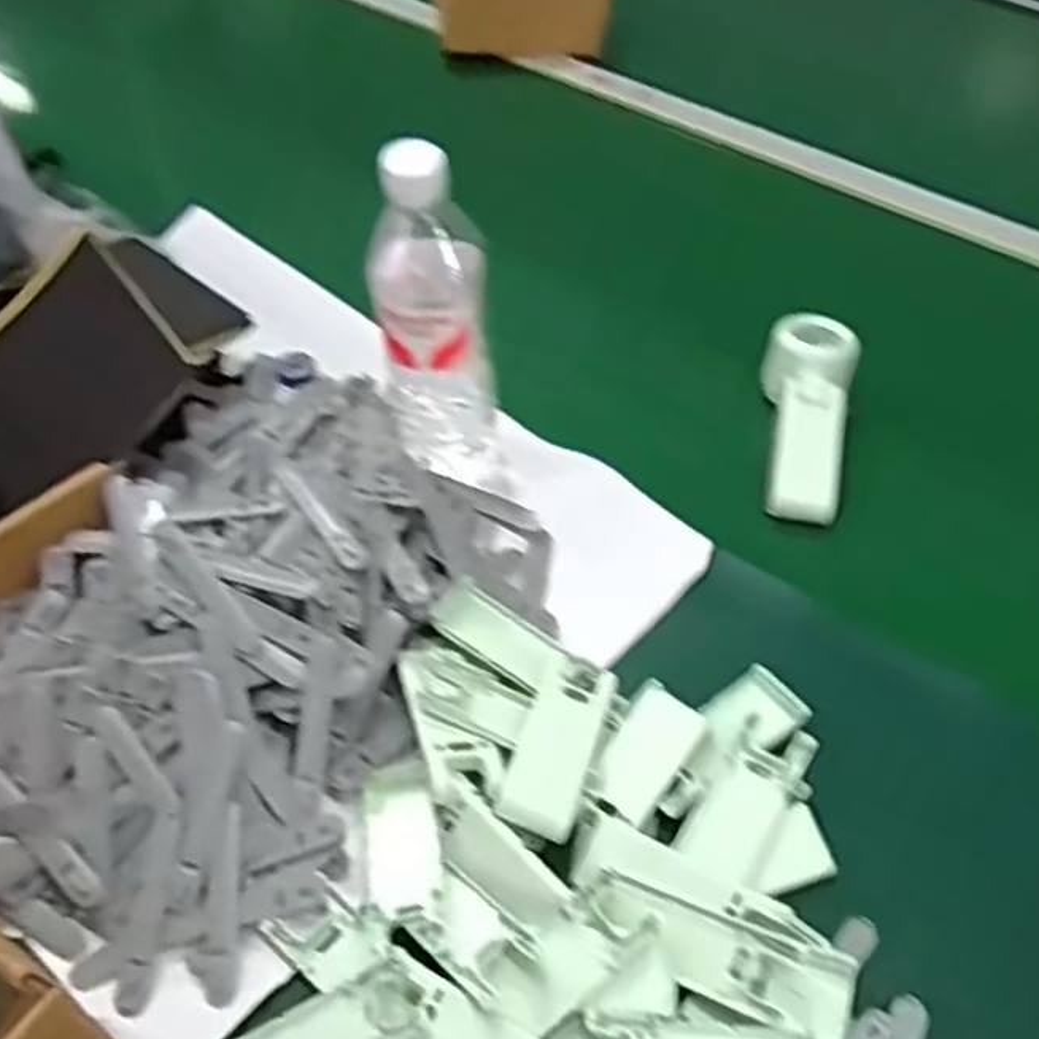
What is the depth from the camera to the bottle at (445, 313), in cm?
62.1
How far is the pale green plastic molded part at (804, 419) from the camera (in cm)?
71.1
